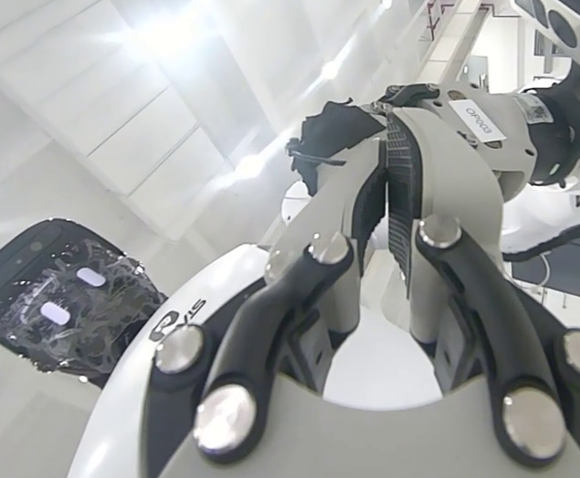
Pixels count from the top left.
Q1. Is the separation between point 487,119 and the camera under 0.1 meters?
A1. No.

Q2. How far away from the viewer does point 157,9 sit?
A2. About 3.150 meters.

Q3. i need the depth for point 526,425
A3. About 0.055 meters.

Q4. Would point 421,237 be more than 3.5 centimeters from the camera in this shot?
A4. Yes.

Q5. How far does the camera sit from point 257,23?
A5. About 3.690 meters.

